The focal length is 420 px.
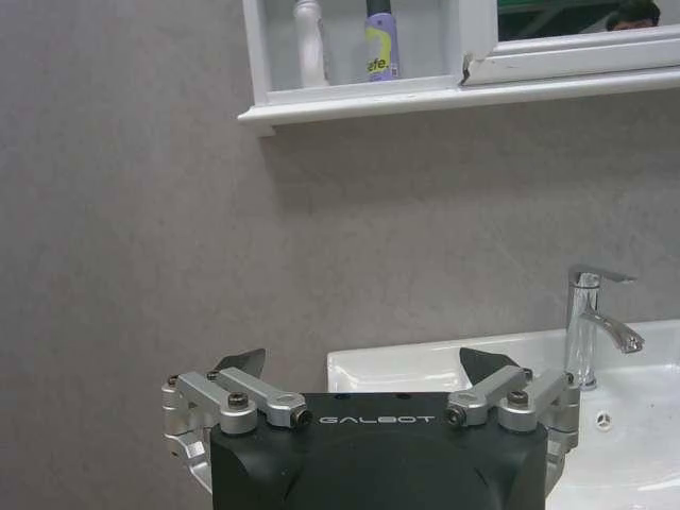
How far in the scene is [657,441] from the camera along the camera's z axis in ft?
1.962

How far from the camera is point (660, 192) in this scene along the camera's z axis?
673 mm

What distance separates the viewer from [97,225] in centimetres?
68.4

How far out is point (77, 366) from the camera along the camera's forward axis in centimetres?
72.2

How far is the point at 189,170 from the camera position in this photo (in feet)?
2.195

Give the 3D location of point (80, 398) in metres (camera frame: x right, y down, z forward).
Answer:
(-0.461, 0.243, 0.731)

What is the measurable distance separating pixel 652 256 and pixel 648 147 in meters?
0.179

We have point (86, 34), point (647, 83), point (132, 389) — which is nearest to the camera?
point (647, 83)

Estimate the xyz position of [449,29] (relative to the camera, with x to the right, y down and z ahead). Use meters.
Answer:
(0.153, -0.328, 0.587)

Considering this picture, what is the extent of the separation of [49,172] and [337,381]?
0.573 metres

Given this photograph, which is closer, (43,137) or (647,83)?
(647,83)

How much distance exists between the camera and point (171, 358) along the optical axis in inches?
28.31

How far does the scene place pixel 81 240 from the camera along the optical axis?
68.8 centimetres

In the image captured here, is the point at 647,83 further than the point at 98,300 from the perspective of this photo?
No

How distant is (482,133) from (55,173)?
688 millimetres

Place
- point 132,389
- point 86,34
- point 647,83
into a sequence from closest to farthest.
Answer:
point 647,83, point 86,34, point 132,389

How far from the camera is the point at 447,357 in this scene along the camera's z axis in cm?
68.6

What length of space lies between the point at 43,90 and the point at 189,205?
0.287 m

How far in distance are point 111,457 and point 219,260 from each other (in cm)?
41.9

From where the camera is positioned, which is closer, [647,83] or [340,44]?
[647,83]

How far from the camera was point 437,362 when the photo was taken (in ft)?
2.239

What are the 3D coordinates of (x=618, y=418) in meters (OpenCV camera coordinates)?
(0.402, 0.227, 0.600)

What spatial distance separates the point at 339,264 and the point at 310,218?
0.088 metres
